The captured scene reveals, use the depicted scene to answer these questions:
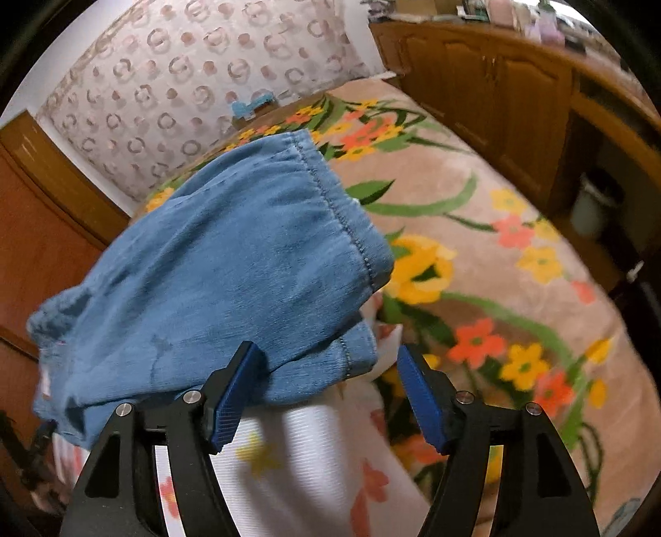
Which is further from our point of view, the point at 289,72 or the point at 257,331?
the point at 289,72

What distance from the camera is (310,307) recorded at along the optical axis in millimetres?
111

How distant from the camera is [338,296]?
110 millimetres

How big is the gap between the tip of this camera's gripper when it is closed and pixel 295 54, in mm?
2224

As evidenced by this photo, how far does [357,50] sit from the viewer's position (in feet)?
4.968

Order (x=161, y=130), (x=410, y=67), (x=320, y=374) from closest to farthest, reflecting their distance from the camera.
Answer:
(x=320, y=374)
(x=410, y=67)
(x=161, y=130)

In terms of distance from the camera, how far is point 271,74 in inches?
63.48

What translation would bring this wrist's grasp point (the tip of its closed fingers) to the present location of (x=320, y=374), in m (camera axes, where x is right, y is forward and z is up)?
(-0.003, -0.025, -0.004)

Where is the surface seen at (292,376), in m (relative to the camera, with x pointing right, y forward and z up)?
(-0.014, 0.106, -0.042)

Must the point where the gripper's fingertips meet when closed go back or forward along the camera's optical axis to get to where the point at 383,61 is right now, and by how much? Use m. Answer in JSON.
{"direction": "forward", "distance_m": 1.461}

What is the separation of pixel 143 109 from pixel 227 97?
758 millimetres

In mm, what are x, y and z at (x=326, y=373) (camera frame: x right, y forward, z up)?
(1, 104, -40)

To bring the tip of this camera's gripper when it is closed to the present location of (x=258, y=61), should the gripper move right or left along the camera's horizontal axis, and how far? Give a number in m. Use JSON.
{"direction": "left", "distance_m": 0.512}

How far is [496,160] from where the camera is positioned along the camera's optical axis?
1022 mm

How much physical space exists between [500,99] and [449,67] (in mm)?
363

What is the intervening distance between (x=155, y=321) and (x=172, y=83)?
2.308 meters

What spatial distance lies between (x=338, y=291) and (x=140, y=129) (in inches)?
102.18

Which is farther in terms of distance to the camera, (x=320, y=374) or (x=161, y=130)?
(x=161, y=130)

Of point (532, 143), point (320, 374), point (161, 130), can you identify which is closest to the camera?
point (320, 374)

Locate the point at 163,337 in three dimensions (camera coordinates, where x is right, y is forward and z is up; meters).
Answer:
(-0.086, 0.120, -0.032)

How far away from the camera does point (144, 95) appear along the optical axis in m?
1.394

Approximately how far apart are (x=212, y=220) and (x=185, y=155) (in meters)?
2.550

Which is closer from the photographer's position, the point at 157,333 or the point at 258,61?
the point at 157,333

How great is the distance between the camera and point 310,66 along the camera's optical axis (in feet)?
5.263

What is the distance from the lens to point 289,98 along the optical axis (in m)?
1.836

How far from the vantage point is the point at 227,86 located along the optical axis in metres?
1.619

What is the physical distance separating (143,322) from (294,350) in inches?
3.86
